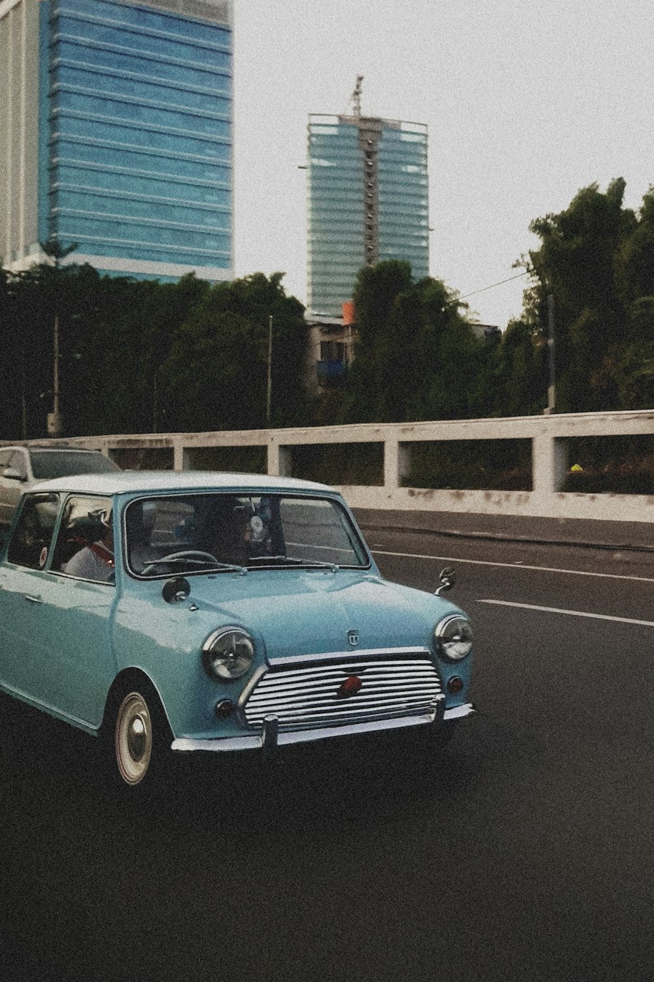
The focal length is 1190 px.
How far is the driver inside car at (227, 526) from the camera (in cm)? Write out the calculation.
Opposite edges: (228, 495), (225, 562)
Physical size ≈ 32.5 cm
Size in pixels = sqrt((228 - 225)^2 + (562 - 495)^2) = 67 px
Depth = focal length * physical size / size in pixels = 1190 * 32.5 / 67 = 577.2 cm
